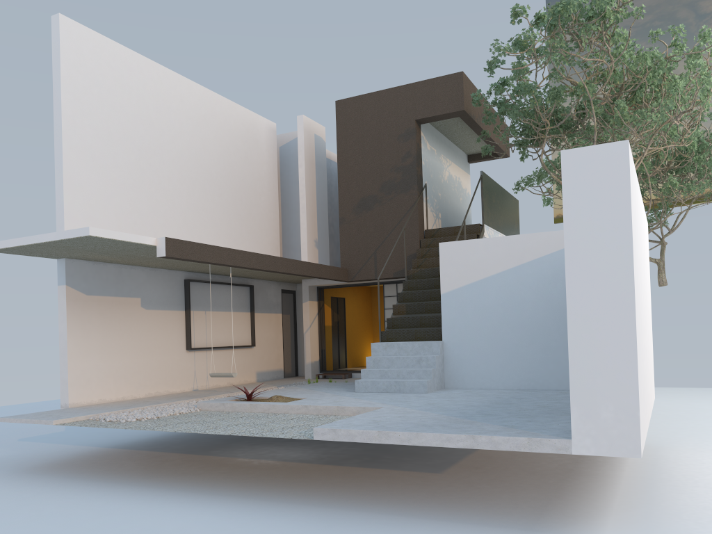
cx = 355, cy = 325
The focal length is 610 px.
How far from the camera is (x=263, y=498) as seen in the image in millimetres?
6203

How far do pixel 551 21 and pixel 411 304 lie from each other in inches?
182

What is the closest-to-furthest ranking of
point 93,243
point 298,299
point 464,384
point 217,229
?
point 93,243 → point 464,384 → point 217,229 → point 298,299

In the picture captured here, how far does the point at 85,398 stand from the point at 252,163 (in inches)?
248

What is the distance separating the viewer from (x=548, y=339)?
343 inches

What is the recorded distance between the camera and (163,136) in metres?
10.8

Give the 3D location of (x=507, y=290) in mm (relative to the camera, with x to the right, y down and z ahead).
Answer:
(2223, -508, 8981)

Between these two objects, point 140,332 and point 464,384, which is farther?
point 140,332

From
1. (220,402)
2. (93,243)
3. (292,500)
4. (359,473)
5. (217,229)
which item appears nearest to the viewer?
(292,500)

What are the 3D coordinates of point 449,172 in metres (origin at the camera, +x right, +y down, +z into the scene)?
(2.09, -3.40, 13.73)

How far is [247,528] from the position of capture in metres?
5.24

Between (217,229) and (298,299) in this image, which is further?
(298,299)

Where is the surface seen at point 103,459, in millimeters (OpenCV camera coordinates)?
(-3509, 1873, 8523)

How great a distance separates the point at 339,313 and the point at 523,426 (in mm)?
9472

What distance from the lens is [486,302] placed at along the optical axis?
9.13 m

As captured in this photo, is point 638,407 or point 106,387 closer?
point 638,407

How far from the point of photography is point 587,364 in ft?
15.4

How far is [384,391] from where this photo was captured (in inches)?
356

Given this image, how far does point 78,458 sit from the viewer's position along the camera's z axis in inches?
342

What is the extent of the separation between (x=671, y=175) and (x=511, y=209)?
4070 mm

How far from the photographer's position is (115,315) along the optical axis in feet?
31.9

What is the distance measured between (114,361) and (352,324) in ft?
22.0

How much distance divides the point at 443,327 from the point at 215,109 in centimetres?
652
